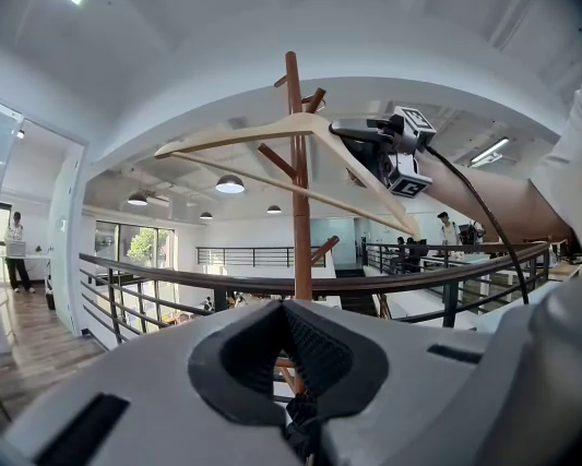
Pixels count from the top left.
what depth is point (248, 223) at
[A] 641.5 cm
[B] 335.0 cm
A
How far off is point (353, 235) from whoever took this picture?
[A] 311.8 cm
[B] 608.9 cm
B
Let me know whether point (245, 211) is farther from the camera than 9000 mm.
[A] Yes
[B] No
B
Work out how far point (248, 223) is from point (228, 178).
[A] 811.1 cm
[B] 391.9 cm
B
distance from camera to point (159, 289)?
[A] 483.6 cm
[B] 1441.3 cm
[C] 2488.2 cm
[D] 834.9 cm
A
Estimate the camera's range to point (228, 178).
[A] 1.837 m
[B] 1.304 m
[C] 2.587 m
C
